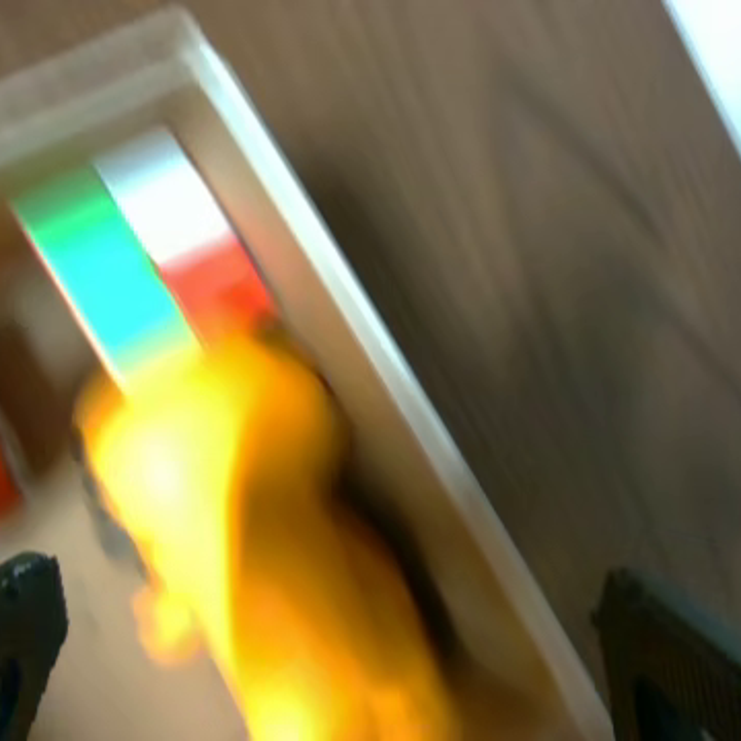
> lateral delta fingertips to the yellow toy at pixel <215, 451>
2.8 centimeters to the left
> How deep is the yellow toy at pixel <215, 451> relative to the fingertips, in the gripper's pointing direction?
6.9 centimeters
